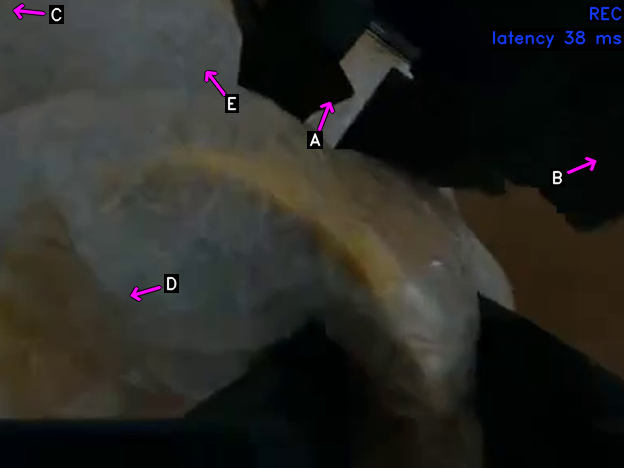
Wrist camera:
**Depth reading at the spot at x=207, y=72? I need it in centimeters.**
17.9 cm, roughly.

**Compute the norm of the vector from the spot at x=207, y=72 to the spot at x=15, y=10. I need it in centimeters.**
Looks like 6.5 cm.

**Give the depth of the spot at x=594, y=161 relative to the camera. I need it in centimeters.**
About 9.0 cm.

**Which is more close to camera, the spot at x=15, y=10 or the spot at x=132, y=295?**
The spot at x=132, y=295.

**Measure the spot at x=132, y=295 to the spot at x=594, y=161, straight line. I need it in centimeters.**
It comes to 8.3 cm.

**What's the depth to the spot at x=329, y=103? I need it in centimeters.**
Roughly 15.3 cm from the viewpoint.

